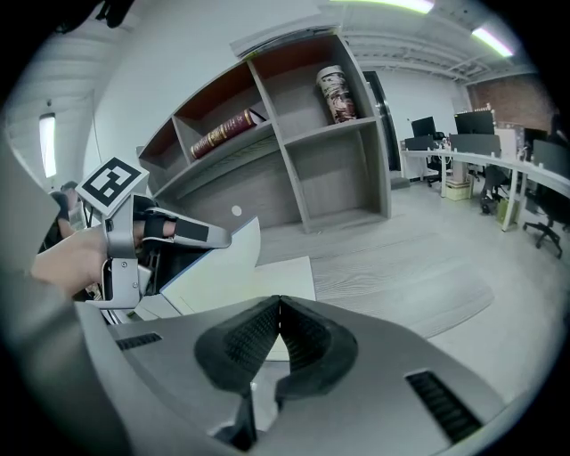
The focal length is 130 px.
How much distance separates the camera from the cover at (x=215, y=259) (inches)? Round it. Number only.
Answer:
6
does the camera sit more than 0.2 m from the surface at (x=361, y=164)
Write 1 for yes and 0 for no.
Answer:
1
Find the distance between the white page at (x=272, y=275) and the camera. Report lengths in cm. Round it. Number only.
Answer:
29
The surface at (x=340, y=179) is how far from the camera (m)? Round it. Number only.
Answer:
0.44
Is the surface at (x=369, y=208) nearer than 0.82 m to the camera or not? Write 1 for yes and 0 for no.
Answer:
1
